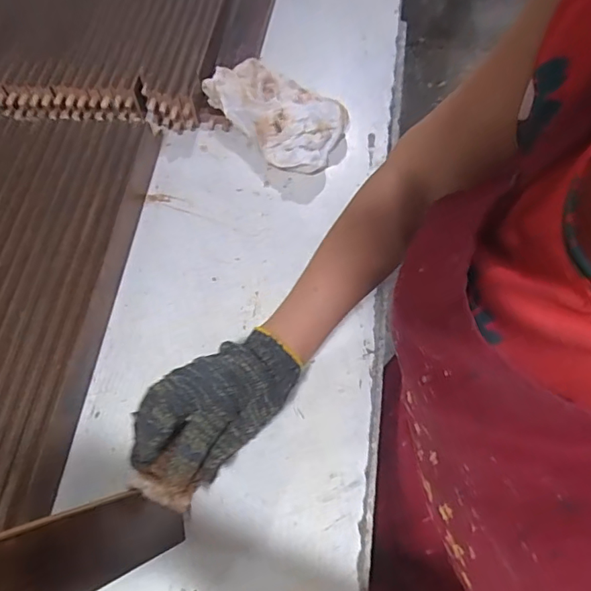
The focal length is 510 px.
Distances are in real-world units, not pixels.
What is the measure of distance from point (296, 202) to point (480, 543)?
1.461ft

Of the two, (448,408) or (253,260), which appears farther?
(253,260)

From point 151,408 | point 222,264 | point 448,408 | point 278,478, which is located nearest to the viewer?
point 448,408

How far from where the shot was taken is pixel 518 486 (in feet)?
0.716

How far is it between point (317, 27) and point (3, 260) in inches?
21.59

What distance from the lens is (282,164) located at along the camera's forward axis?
61.8 centimetres

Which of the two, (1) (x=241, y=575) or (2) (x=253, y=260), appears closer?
(1) (x=241, y=575)

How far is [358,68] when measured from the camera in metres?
0.732

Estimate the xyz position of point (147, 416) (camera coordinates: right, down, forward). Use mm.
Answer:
(-116, 96, 402)

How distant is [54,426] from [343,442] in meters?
0.267

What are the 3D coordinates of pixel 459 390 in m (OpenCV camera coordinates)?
(0.078, 0.045, 0.240)

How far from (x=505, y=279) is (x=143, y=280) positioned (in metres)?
0.430

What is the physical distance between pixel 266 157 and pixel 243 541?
427 millimetres

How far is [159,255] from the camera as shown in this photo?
22.87 inches

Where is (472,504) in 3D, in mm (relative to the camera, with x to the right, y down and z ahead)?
(90, 106, 258)

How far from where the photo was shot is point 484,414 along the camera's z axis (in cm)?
22.8

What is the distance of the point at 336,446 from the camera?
49.1cm

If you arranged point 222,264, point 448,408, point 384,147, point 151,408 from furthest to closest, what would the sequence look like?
point 384,147 > point 222,264 > point 151,408 > point 448,408

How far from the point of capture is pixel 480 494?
0.248 m

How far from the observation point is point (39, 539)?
303 mm

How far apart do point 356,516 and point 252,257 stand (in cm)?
29.3

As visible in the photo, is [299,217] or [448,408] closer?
[448,408]

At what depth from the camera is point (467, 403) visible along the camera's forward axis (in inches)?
9.35
